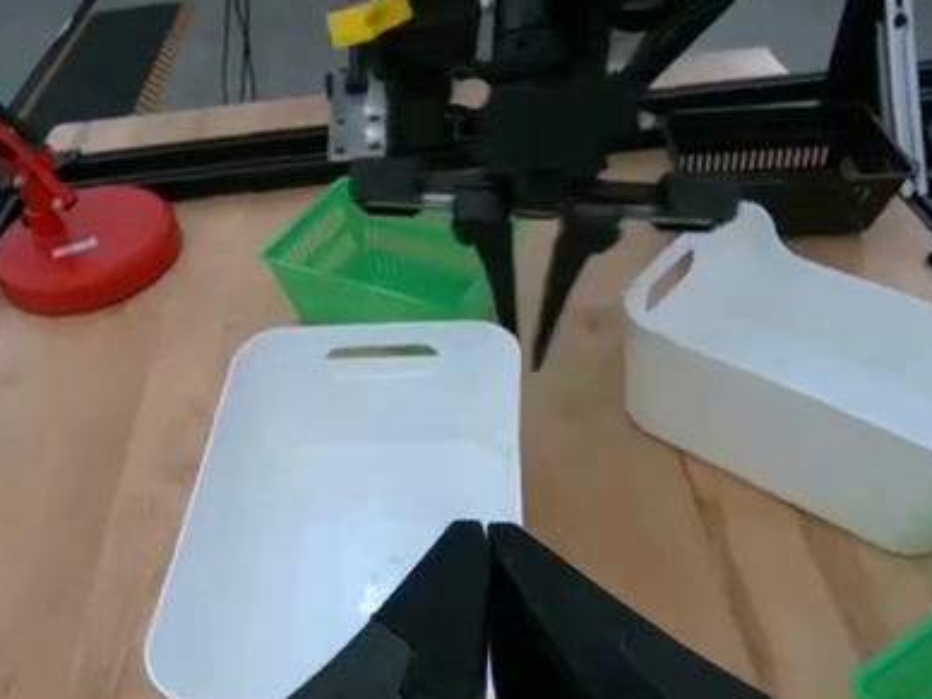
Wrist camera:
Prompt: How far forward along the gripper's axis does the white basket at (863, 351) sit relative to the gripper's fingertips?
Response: 34.9 centimeters

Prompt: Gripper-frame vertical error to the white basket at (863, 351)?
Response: down 5.8 centimeters

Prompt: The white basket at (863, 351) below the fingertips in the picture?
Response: no

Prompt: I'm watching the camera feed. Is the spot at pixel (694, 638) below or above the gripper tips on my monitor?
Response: below

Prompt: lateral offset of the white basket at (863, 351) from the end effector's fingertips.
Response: right 25.5 centimeters

